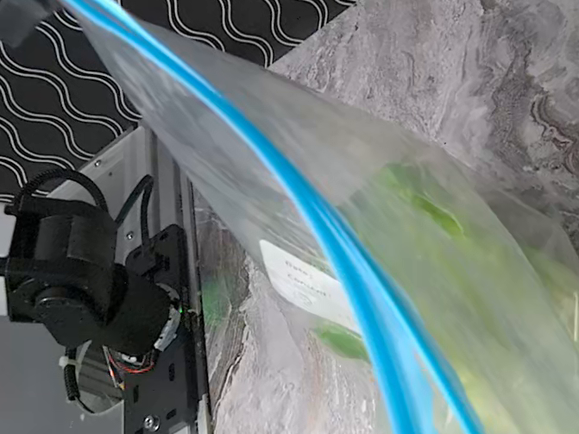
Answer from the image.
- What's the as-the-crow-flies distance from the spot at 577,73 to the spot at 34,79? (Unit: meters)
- Looks like 0.579 meters.
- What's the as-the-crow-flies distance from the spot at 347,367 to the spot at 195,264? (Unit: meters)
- Looks like 0.213 meters.
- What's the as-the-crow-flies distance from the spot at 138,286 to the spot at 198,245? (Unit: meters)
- Looks like 0.090 meters.
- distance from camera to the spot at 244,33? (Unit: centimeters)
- It's 70.7 centimeters away.
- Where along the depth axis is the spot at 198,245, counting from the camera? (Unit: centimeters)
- 58.7 centimeters from the camera.
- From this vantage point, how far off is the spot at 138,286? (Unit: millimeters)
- Estimated at 510 millimeters.
